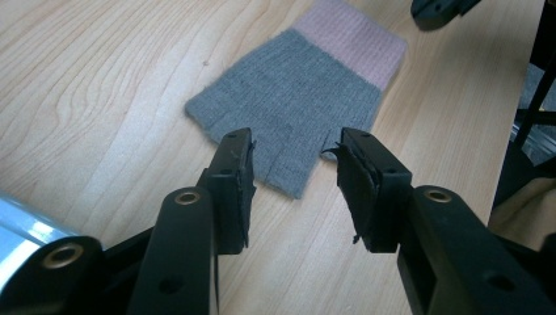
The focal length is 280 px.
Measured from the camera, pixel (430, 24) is 165 millimetres away.
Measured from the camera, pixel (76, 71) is 175 millimetres away.
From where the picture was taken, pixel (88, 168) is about 159 millimetres away.
